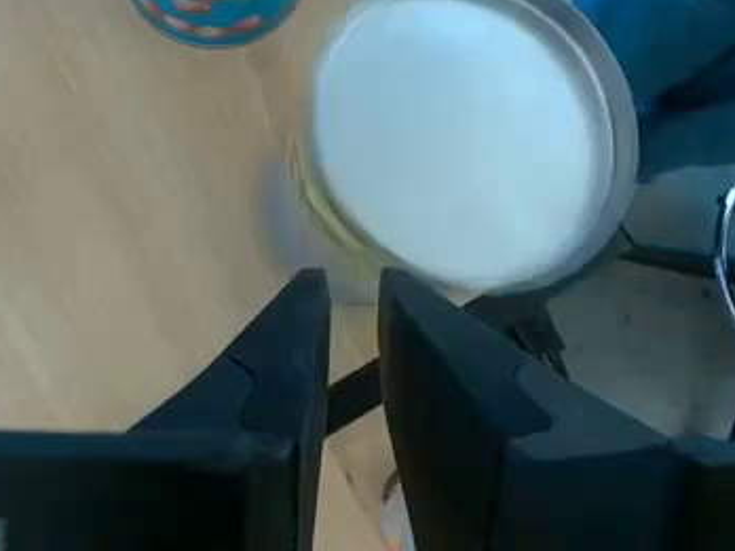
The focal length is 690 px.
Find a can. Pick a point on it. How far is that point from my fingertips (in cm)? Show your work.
Where the fingertips would meet: pixel (348, 298), depth ≈ 11.0 cm
Can: pixel (459, 180), depth ≈ 14.1 cm
Forward = object depth − fingertip depth = 14.1 − 11.0 = 3.1 cm
Right of the fingertips ≈ 2.6 cm
Down from the fingertips ≈ -1.9 cm
Distance = √(forward² + right² + down²) = √(3.1² + 2.6² + (-1.9)²) = 4.5 cm
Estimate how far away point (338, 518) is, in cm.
33.8
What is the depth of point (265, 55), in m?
0.246
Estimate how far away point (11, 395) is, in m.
0.209
